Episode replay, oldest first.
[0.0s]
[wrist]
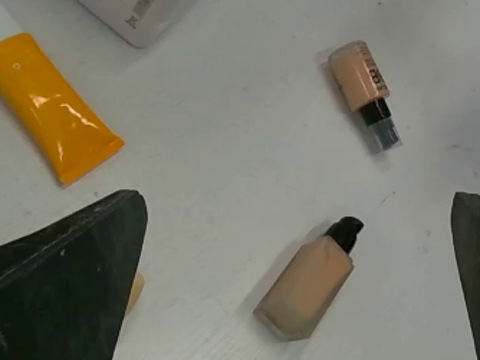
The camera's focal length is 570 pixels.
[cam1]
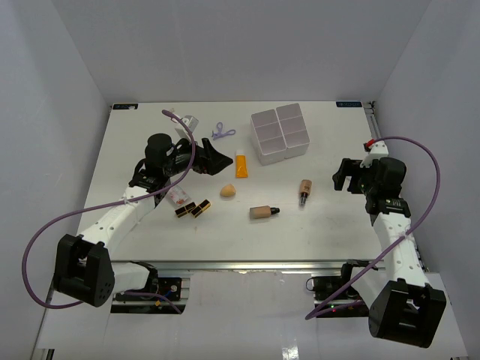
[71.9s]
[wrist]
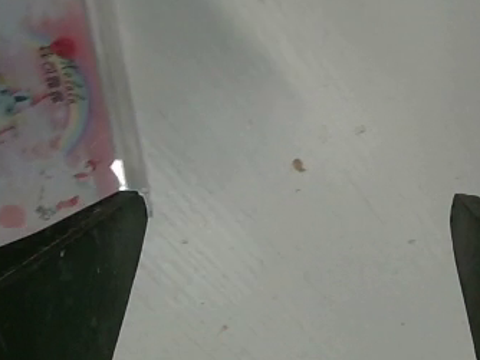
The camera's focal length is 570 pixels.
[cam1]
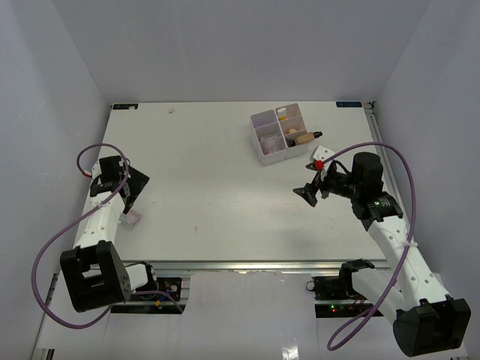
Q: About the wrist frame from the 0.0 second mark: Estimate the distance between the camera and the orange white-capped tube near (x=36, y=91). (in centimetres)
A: 34.6 cm
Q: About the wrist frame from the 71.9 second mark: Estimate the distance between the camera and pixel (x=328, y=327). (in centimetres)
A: 26.8 cm
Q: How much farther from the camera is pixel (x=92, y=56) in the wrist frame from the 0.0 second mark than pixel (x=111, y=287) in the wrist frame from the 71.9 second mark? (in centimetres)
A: 25.4 cm
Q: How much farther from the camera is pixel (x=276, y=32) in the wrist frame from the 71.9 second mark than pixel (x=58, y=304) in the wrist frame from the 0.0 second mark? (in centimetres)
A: 9.7 cm
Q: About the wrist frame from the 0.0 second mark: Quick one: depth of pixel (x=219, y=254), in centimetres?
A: 38.6 cm
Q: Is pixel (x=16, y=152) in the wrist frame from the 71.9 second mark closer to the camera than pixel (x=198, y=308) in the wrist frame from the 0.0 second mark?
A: Yes
